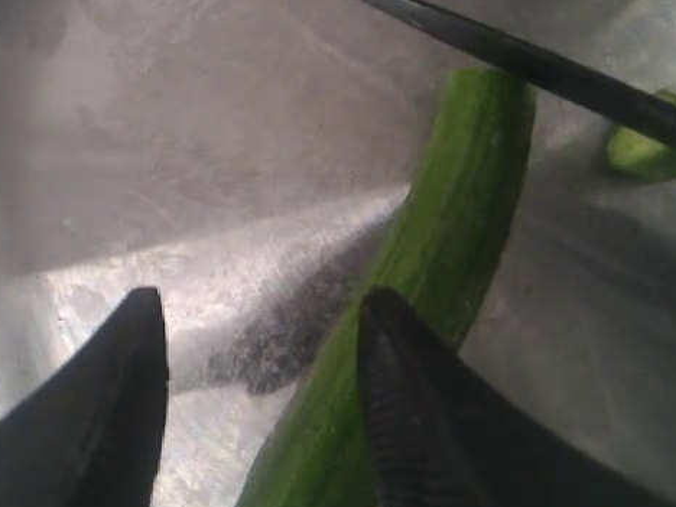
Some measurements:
Q1. Using the camera on my hand, how far up or down is the knife blade at (488, 49) from where I point? [centimeters] Positive means up.
A1. 3.4

Q2. Tell me the gap between the fingertips and the small cut green slice at (647, 152). [centimeters]
A2. 9.8

Q3. The knife blade at (488, 49) - right of the hand or not?
A3. yep

Q4. The vegetable at (442, 227), left or right of the fingertips, and how much? [centimeters] Count right as positive.
A4. 3.7

Q5. Determine the axial distance between the fingertips and the knife blade at (488, 49). [centimeters]
A5. 7.1

